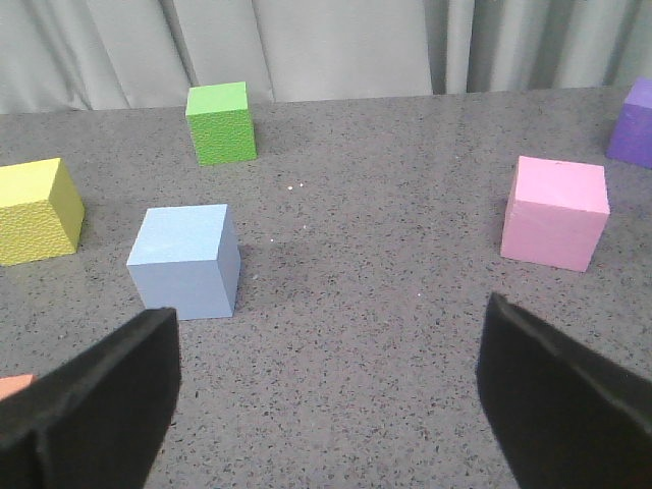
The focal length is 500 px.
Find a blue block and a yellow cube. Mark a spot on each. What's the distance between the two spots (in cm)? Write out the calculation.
Blue block: at (184, 259), depth ≈ 33.4 cm
Yellow cube: at (42, 208), depth ≈ 40.1 cm
Difference across the image ≈ 13.7 cm
Depth difference = 40.1 - 33.4 = 6.7 cm
Total distance = √(difference across the image² + depth difference²) = √(13.7² + 6.7²) = 15.3 cm
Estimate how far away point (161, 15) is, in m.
0.573
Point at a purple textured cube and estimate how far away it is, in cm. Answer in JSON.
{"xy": [630, 147], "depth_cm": 48.2}
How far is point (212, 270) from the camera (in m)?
0.340
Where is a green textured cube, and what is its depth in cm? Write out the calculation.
Location: (218, 116)
Opposite edges: (214, 85), (224, 162)
Apparent span = √((224 - 214)² + (162 - 85)²) = 78 px
Real span ≈ 8.1 cm
Distance from the camera = focal length · real span / apparent span = 500 · 8.1 / 78 = 51.9 cm
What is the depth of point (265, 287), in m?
0.393
